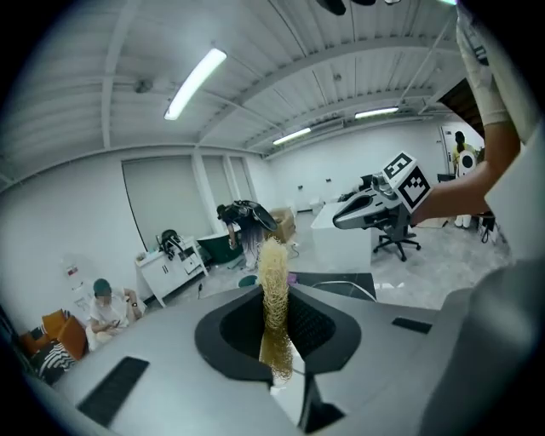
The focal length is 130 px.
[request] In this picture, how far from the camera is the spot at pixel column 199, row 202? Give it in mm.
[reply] Roughly 2816 mm
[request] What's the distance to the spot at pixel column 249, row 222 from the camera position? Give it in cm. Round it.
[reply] Roughly 183 cm
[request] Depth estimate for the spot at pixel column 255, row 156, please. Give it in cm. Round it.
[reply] Roughly 452 cm
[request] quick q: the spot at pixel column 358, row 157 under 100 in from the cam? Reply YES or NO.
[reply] NO
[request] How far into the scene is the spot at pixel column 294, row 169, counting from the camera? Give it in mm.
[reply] Roughly 4699 mm
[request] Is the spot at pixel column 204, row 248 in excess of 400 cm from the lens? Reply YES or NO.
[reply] NO
